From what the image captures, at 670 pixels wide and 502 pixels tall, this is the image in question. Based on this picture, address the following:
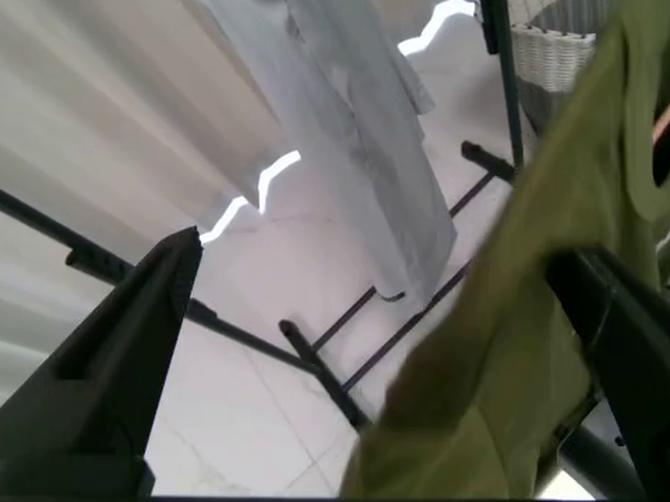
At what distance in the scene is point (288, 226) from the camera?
145.6 cm

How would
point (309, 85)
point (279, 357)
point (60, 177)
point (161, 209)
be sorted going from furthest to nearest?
point (161, 209), point (60, 177), point (279, 357), point (309, 85)

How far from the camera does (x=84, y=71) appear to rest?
1.075 m

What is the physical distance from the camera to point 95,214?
1314mm

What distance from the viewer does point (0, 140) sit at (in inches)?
41.87

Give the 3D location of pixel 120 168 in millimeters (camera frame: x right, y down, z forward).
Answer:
(-602, -234, 1276)

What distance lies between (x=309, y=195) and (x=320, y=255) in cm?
23.2

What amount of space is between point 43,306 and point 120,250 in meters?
0.287

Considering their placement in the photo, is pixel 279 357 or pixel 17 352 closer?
pixel 279 357

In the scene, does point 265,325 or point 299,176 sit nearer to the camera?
point 265,325

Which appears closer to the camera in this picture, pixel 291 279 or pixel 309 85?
pixel 309 85

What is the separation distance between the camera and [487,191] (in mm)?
1233

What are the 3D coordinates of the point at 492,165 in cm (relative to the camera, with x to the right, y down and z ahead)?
(43.4, -23.7, 125.3)

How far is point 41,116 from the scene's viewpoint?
42.56 inches

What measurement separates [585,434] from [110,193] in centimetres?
132.6

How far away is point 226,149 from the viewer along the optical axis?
4.662ft

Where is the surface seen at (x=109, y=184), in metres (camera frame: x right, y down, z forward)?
(-0.639, -0.188, 1.288)

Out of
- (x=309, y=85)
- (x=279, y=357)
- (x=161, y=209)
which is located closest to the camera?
(x=309, y=85)

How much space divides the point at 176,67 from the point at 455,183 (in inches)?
32.28

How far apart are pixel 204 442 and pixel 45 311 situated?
0.663 meters

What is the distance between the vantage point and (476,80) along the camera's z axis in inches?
56.39

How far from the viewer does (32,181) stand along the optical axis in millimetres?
1155

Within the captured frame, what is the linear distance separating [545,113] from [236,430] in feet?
3.576
